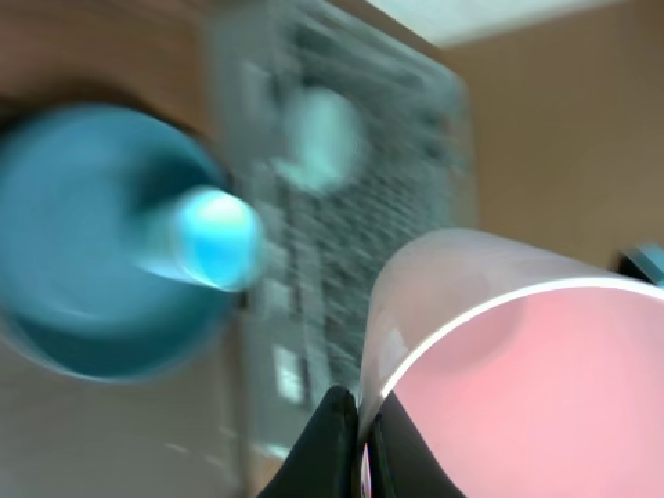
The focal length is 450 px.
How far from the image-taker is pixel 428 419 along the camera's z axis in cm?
13.9

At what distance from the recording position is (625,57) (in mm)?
734

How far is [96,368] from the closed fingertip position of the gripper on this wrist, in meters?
0.30

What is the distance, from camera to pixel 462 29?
860mm

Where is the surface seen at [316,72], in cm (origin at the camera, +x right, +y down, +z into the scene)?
(-1.8, -21.4, 54.5)

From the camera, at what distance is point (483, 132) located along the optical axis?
2.905 ft

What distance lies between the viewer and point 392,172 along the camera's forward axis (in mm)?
712

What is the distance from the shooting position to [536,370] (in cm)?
13.7

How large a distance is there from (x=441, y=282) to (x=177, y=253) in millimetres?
285

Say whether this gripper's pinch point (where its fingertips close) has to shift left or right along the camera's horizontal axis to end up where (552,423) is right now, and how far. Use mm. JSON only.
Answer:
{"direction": "right", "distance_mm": 61}

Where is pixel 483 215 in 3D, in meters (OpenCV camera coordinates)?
(0.311, -0.070, 0.906)

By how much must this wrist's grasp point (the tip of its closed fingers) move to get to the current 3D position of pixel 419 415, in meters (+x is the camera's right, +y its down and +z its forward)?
(0.024, 0.018, 0.044)

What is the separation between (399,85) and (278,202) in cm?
35.9

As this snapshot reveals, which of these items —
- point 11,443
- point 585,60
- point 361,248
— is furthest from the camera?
point 585,60

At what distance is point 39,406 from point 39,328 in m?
0.06

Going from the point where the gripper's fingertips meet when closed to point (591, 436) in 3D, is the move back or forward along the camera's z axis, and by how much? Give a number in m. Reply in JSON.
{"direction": "forward", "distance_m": 0.024}

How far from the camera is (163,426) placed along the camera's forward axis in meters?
0.42

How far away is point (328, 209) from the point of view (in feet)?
1.95

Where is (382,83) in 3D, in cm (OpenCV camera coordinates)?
(7.7, -24.8, 67.0)

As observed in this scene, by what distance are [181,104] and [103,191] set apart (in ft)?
0.41

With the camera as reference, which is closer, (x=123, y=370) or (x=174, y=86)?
(x=123, y=370)

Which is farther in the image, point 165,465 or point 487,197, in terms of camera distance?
point 487,197

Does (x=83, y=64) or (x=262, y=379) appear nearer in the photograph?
(x=83, y=64)

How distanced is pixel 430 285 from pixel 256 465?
0.48 metres

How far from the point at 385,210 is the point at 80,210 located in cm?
44.3

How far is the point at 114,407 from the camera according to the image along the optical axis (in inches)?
15.00

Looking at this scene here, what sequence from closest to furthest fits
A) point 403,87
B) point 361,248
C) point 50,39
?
point 50,39
point 361,248
point 403,87
